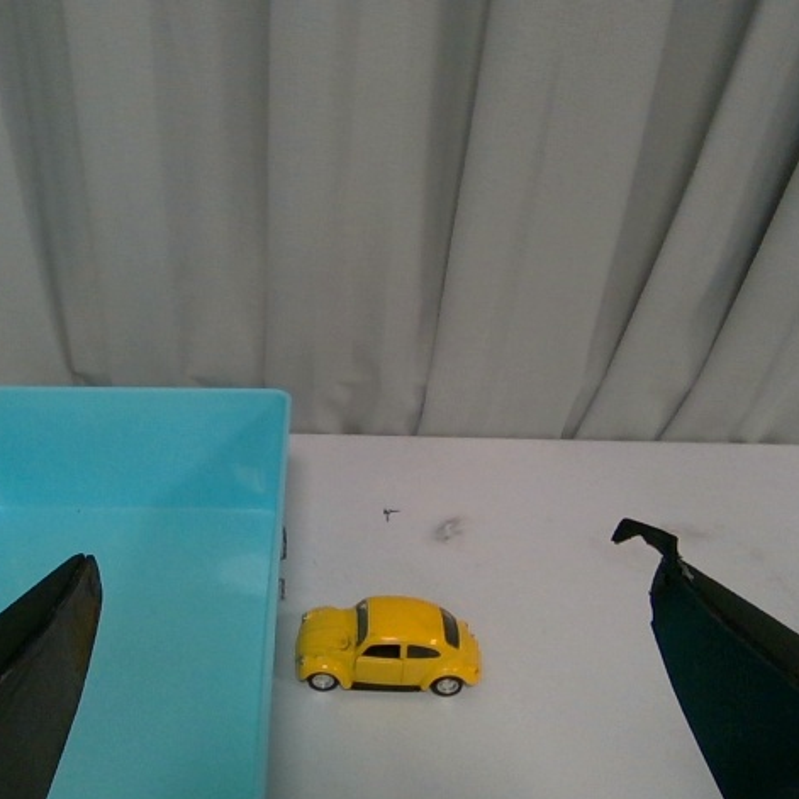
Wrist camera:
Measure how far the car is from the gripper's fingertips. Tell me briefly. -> About 11.1 inches from the car.
